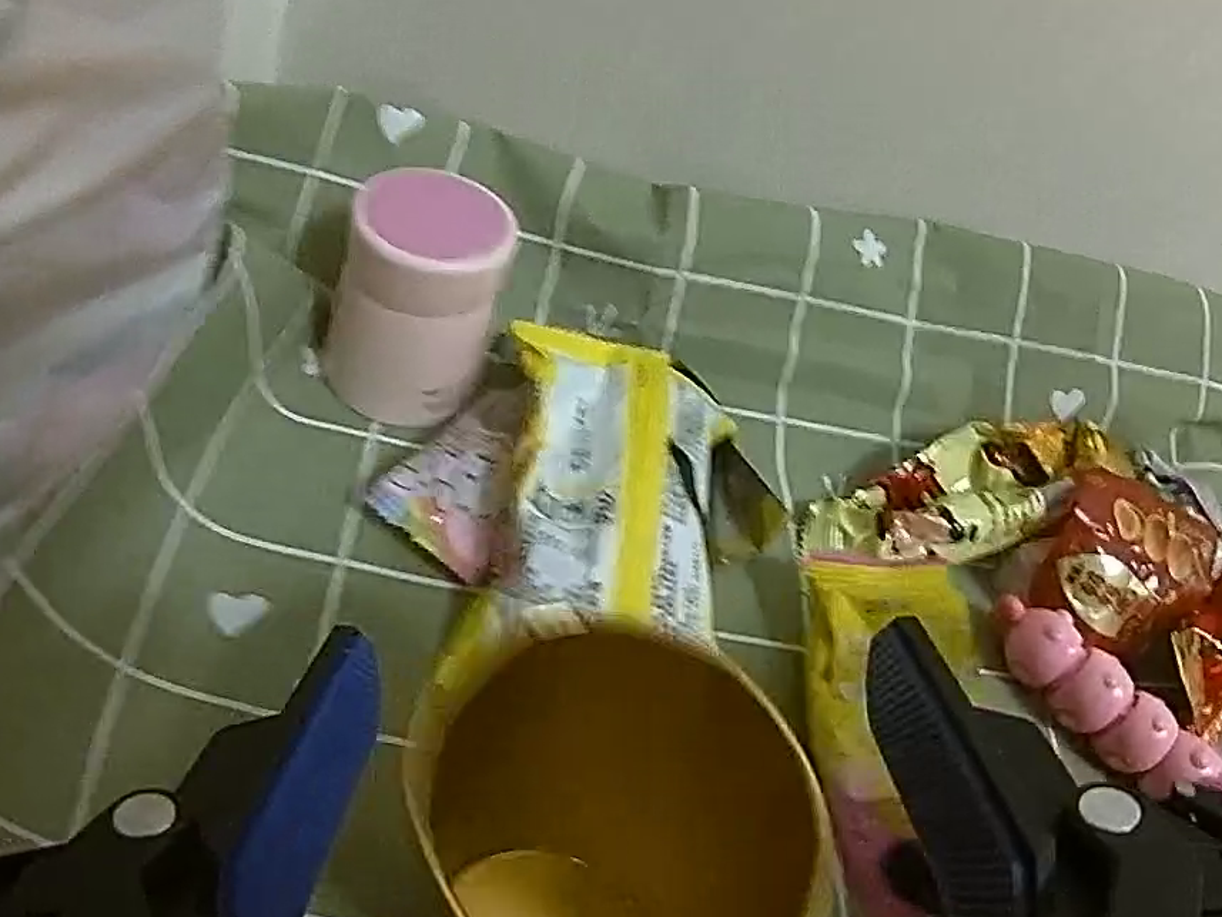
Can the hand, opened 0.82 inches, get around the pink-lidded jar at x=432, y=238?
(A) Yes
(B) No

B

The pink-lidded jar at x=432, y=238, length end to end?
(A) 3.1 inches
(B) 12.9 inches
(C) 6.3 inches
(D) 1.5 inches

A

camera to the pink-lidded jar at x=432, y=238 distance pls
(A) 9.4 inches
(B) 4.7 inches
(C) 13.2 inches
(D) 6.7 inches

A

